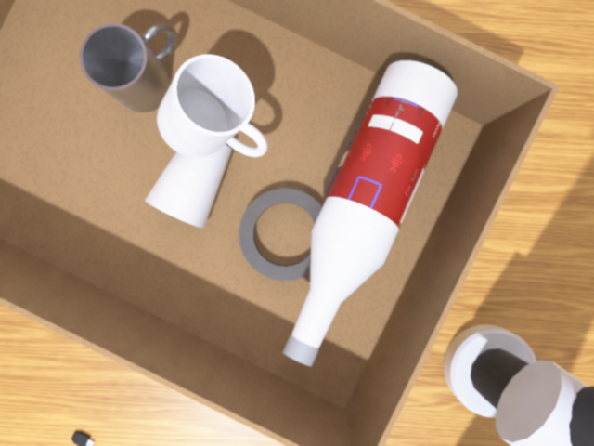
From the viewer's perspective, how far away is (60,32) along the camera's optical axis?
0.618 metres

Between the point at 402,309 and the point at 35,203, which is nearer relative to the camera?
the point at 402,309

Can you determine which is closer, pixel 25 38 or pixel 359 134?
pixel 359 134

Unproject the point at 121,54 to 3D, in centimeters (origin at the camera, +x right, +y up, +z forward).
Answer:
(-20.7, 19.8, 58.7)

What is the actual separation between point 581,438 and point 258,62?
508mm

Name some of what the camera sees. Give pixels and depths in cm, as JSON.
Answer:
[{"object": "bottle", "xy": [371, 194], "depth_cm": 45.3}, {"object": "plug", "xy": [82, 439], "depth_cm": 61.1}]

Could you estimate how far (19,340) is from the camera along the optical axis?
2.030ft

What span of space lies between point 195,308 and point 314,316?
0.699ft

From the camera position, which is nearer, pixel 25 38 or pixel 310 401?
pixel 310 401

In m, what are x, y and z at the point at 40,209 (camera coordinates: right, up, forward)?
(-0.317, 0.017, 0.617)

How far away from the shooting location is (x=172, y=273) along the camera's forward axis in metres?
0.616

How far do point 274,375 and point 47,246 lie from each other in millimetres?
321

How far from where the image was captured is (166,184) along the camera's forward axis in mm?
550

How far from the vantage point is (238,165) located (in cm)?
61.7

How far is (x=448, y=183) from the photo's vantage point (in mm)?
617

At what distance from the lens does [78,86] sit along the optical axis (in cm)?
61.8

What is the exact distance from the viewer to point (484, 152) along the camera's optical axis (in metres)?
0.557

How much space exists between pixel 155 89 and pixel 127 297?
0.253 metres
